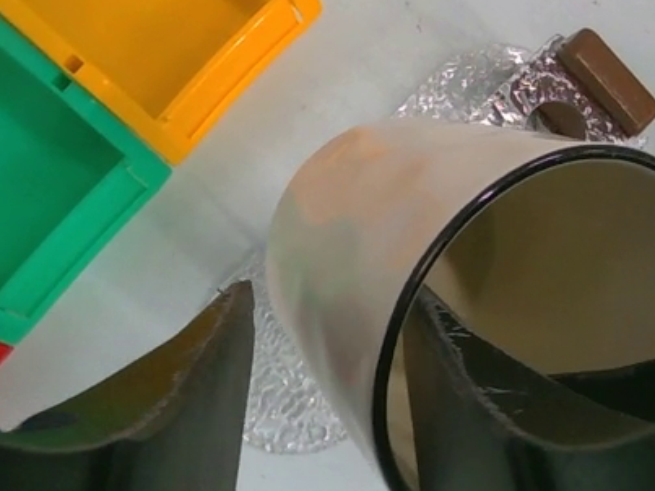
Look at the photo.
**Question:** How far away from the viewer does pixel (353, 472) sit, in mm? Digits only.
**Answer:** 389

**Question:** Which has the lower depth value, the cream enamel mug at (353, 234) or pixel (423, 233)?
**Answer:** pixel (423, 233)

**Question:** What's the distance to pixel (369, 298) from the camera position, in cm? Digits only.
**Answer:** 12.0

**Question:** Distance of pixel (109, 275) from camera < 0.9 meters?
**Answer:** Yes

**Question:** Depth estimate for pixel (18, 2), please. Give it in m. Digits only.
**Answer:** 0.278

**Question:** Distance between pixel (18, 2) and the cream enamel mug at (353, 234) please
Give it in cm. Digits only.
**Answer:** 22.8

